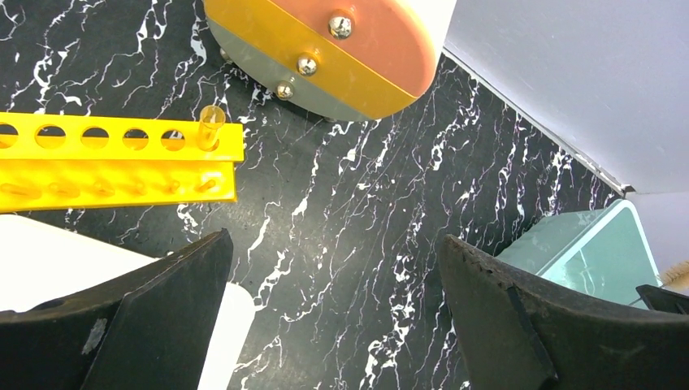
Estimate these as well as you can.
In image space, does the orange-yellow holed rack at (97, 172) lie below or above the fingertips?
above
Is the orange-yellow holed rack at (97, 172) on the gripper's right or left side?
left
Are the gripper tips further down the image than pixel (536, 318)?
no
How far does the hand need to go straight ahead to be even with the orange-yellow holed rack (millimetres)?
166 millimeters
